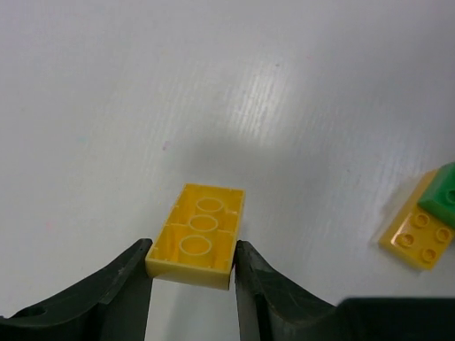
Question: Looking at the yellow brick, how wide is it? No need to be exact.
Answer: 31 mm

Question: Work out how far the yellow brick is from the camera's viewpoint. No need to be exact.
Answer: 144 mm

